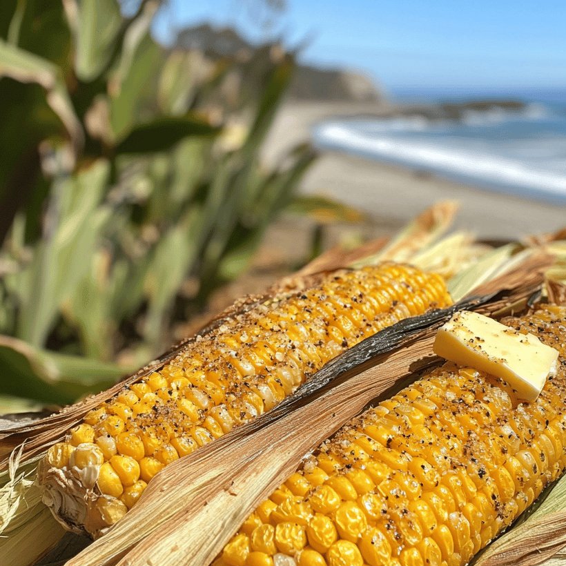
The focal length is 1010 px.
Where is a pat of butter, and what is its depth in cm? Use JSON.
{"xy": [498, 351], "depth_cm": 29.1}
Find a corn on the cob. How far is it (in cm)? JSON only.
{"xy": [413, 493], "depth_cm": 25.9}
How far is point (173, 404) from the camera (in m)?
0.28
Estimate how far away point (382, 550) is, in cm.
24.8
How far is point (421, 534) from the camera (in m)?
0.26
